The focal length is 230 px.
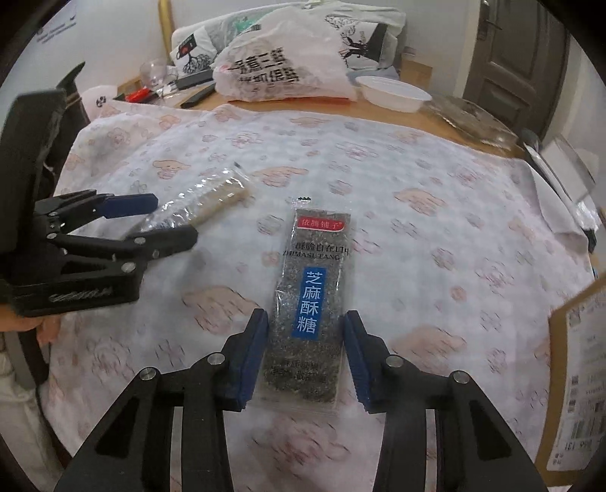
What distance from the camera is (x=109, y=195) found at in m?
0.142

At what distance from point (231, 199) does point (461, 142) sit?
0.348 m

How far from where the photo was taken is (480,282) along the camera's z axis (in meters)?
0.140

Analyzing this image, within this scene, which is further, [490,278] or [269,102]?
[269,102]

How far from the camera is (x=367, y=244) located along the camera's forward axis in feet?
0.524

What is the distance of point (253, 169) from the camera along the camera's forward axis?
21.1cm

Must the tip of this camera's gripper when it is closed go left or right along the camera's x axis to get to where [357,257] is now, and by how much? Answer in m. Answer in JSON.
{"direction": "right", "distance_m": 0.036}

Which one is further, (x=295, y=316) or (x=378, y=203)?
(x=378, y=203)

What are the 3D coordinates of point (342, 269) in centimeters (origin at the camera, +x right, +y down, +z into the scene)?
(2.4, 0.7, 14.0)

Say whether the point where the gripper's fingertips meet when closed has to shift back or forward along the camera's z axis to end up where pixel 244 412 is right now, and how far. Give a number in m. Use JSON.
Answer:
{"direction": "back", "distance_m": 0.029}

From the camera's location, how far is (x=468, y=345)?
0.115 metres

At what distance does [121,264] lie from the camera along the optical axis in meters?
0.088

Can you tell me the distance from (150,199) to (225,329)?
0.136m

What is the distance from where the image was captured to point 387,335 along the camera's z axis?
124mm

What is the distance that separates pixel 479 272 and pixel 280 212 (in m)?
0.166

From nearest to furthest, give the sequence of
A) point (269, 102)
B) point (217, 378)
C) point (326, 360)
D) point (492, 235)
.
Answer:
1. point (217, 378)
2. point (326, 360)
3. point (492, 235)
4. point (269, 102)

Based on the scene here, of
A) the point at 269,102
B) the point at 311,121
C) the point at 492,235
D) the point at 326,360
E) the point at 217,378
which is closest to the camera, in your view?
the point at 217,378

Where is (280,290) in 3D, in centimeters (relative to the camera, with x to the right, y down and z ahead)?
(-1.3, 1.9, 13.4)

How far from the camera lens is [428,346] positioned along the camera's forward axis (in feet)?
0.387

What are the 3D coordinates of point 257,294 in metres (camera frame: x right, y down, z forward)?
(-0.027, 0.022, 0.140)

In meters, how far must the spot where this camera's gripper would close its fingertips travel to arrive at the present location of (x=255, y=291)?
0.035

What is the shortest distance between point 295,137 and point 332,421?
10.66 inches

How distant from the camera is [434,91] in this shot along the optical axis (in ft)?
3.501

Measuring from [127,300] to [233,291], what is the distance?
6.7 cm

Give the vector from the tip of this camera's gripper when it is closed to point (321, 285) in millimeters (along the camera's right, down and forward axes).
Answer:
(10, -21, 4)

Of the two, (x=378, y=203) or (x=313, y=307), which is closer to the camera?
(x=313, y=307)

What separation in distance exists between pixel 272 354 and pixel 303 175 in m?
0.155
